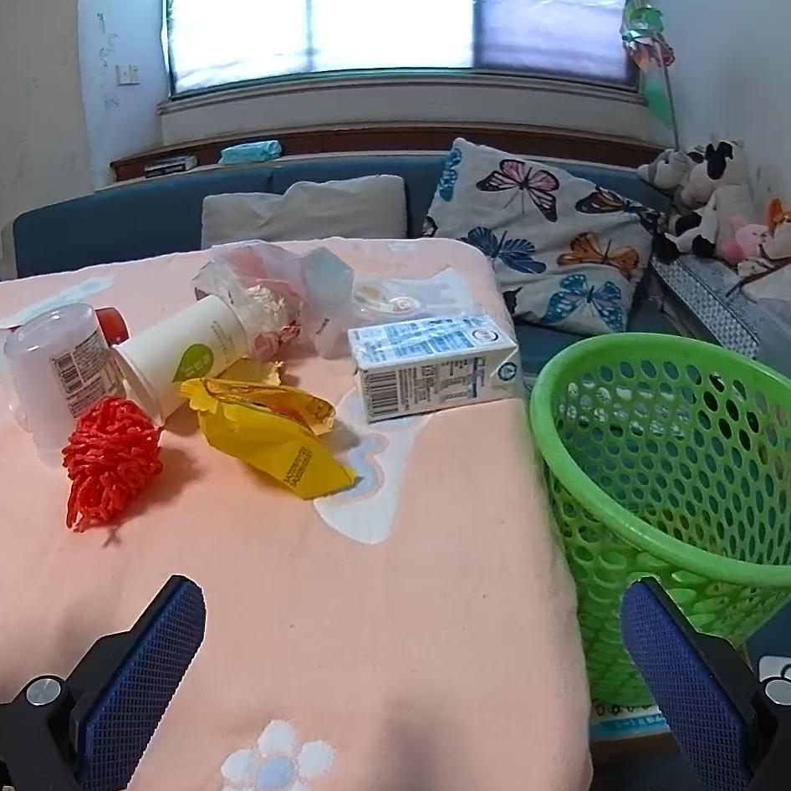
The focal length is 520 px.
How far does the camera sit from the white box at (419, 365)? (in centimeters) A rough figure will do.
32 centimeters

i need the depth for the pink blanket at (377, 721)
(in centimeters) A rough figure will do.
18 centimeters

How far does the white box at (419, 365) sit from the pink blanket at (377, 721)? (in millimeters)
212 millimeters

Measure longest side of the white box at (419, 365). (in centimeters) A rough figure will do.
11 centimeters

